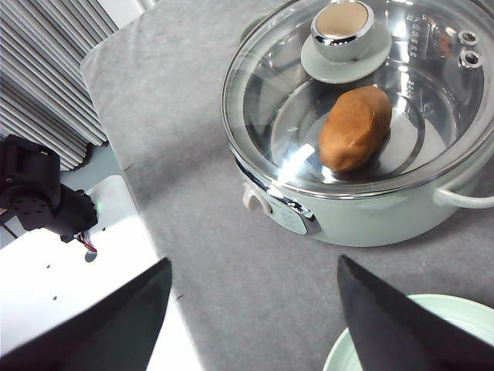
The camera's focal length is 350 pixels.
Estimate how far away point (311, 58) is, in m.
0.28
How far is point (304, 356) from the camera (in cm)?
34.3
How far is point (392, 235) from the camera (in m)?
0.32
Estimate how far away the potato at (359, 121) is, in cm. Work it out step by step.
Real size ≈ 9.0 cm
Endpoints: (332, 170), (378, 88)
Size in the image = √((378 - 332)² + (170 - 88)²) = 94 px
Depth = focal length · real size / size in the image = 350 · 9.0 / 94 = 33.5 cm
